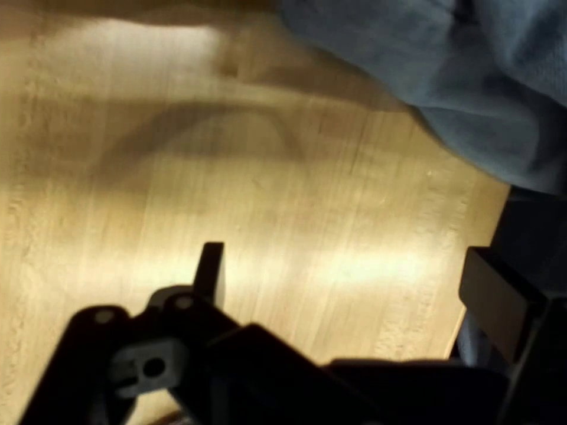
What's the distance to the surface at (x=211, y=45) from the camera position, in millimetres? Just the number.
175
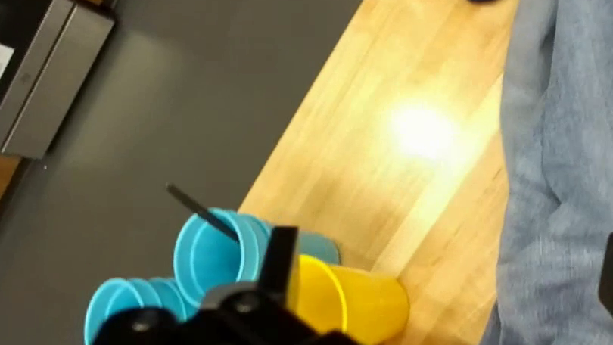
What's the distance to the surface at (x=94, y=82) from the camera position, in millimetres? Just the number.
2761
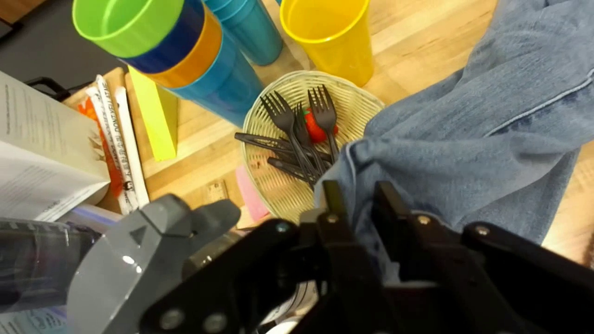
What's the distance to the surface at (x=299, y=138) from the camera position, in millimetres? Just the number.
393
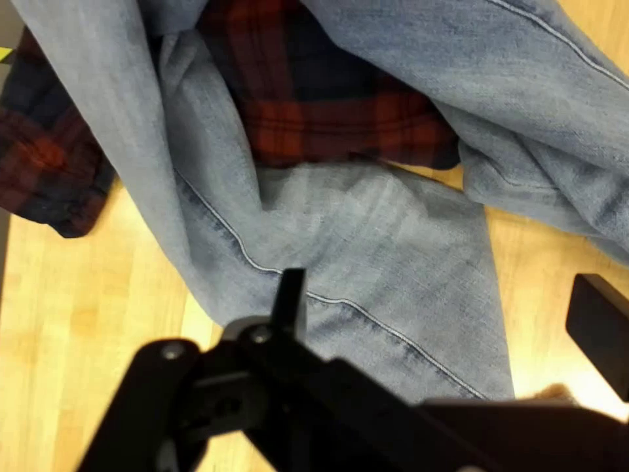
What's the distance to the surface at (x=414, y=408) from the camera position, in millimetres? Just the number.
83
